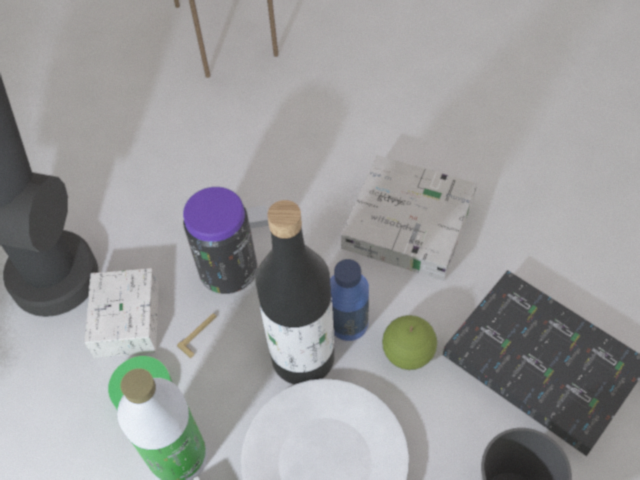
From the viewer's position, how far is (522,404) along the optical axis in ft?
3.059

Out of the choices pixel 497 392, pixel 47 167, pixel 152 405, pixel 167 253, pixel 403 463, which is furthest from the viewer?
pixel 47 167

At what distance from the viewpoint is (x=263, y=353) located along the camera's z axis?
99.7 cm

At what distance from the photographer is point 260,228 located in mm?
1095

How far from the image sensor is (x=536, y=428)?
36.76 inches

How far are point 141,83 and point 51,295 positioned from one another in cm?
38.7

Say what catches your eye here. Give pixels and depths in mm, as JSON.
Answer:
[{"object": "jar", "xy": [220, 239], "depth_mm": 938}, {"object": "book", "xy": [546, 361], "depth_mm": 950}]

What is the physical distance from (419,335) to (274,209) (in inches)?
11.14

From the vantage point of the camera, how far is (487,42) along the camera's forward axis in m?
1.264

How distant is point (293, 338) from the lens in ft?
2.843

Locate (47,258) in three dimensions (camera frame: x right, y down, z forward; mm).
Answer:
(-321, 22, 976)

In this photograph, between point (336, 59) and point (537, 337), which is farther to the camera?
point (336, 59)

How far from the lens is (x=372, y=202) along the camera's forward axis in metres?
1.068

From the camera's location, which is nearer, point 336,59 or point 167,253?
point 167,253

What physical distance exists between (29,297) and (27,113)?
34.1 centimetres

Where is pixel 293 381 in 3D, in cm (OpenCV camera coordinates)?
(-3.1, 16.5, 96.5)

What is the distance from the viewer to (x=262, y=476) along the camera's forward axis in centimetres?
90.3

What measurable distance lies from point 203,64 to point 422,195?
1.298ft
